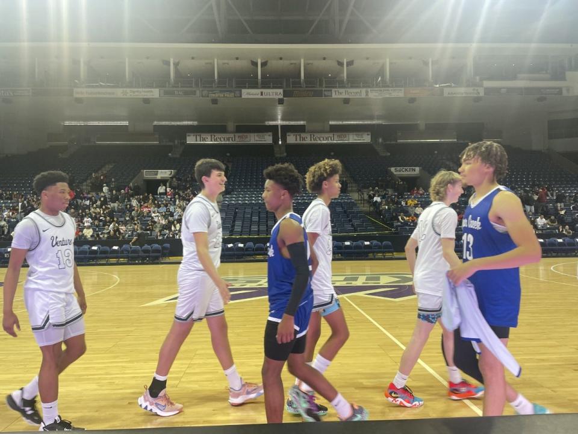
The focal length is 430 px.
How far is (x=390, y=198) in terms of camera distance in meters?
19.8

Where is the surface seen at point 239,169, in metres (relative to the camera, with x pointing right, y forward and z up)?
(-2.89, 25.14, 2.78)

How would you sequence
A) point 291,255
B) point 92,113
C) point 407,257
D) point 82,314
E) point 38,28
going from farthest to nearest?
point 92,113, point 38,28, point 407,257, point 82,314, point 291,255

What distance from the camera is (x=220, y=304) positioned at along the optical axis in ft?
10.6

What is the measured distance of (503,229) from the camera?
2.03 meters

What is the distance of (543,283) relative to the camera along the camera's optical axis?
917 cm

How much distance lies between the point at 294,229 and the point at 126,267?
12.7 meters

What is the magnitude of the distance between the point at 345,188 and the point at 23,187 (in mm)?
16599

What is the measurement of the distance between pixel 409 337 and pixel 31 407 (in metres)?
3.78

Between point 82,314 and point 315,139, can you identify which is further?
point 315,139

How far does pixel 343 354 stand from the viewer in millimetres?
4371

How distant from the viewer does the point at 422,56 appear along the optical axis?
76.4 feet

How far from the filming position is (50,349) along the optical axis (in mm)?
2664

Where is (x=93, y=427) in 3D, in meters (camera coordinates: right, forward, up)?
(-1.25, 2.76, -1.34)

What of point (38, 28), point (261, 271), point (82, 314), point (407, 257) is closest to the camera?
point (82, 314)

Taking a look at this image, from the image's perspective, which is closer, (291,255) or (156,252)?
(291,255)

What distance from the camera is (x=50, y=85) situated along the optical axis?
22.5 m

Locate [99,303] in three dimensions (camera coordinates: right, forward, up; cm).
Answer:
(-336, 767, -153)

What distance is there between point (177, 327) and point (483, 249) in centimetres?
207

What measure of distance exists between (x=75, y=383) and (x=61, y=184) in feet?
6.07

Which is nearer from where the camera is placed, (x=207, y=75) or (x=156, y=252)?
(x=156, y=252)

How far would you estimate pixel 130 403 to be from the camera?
125 inches

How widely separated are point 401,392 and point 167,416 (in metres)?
1.62
